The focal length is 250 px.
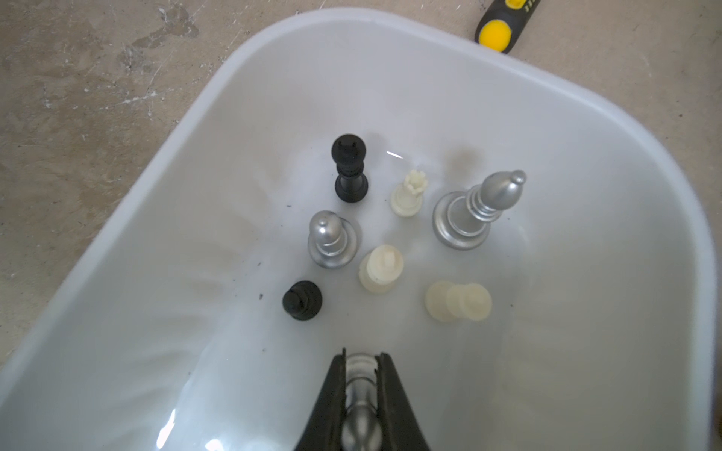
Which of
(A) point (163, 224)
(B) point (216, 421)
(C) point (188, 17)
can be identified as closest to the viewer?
(A) point (163, 224)

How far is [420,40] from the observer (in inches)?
3.61

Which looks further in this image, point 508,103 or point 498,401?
point 498,401

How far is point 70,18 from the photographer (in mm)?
175

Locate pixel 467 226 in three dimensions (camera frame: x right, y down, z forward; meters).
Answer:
(0.051, 0.001, 0.120)

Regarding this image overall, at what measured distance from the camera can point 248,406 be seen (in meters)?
0.12

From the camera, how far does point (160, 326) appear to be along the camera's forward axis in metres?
0.09

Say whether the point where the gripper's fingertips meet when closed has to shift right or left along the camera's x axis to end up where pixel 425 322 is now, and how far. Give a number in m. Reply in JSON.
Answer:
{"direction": "right", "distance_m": 0.032}

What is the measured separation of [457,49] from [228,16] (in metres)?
0.17

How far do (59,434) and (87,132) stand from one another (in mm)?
156

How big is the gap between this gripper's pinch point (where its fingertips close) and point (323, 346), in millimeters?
33

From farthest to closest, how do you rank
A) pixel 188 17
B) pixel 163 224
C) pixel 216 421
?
pixel 188 17 → pixel 216 421 → pixel 163 224

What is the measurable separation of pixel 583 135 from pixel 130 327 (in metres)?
0.17

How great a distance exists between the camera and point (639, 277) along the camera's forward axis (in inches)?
3.31

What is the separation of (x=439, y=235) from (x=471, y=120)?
0.05 m

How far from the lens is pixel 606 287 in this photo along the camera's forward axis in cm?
9.3

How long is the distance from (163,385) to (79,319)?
58 millimetres

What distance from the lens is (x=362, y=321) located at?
126 mm

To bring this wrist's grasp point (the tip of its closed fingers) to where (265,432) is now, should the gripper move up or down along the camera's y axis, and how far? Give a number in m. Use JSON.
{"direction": "down", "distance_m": 0.036}

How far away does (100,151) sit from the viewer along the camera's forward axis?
5.90 inches

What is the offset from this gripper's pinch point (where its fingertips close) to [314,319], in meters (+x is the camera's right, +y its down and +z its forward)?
(-0.023, -0.007, 0.030)

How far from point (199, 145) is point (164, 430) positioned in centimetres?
11.7

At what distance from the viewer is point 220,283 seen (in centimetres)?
12.0

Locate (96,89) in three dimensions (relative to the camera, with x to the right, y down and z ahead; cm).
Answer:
(-16.7, -8.0, 16.1)

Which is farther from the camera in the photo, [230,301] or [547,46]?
[547,46]

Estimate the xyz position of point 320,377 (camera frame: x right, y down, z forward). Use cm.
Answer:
(-1.8, 6.7, 12.0)
